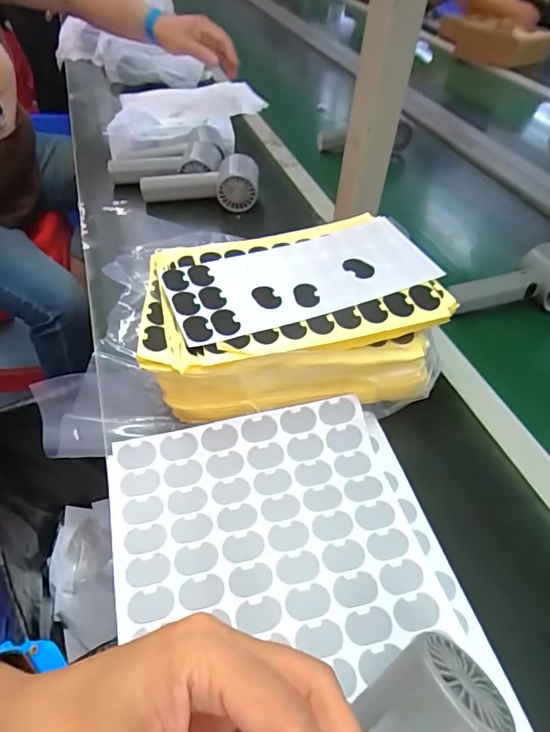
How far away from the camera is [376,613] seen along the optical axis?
303mm

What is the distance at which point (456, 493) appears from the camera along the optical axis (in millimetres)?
380

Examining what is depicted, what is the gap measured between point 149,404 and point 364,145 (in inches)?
13.85

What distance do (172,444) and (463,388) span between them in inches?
9.77

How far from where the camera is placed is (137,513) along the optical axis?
0.347 metres

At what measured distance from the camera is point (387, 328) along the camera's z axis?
14.59 inches

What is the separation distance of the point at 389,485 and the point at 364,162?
13.77 inches

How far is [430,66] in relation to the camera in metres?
1.595

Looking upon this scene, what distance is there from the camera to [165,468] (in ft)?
1.214

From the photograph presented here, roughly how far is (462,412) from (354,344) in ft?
0.395

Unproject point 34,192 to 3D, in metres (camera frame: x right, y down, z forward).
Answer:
(-0.505, -0.364, 1.015)

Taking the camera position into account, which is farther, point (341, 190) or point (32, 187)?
point (32, 187)

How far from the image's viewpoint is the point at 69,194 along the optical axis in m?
1.316

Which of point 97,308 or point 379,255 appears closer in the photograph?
point 379,255

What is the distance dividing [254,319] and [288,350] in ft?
0.123

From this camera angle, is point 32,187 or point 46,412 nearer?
point 46,412

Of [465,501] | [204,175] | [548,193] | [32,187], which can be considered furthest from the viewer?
[32,187]

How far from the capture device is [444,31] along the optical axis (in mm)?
1588

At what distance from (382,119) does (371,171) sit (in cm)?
5.5

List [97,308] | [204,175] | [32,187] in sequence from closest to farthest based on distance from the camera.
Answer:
[97,308] → [204,175] → [32,187]

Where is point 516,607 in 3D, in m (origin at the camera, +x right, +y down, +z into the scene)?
(0.163, 0.163, 0.326)

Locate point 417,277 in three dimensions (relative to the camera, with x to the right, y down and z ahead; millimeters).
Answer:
(118, -74, 401)

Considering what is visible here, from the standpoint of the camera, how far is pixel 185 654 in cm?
15.6
